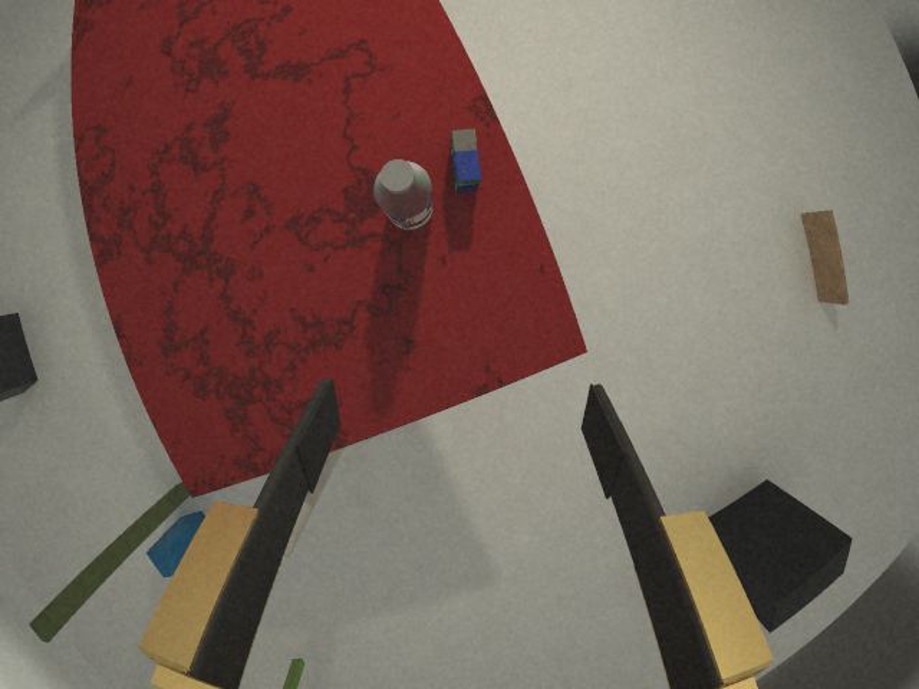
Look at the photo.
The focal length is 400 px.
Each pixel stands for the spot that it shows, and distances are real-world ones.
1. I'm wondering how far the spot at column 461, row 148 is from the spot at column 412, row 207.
approximately 4.8 in
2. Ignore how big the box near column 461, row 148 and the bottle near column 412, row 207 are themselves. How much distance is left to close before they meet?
approximately 1.3 in
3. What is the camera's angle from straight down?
approximately 10 degrees
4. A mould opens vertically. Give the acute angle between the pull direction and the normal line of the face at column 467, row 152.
approximately 0 degrees
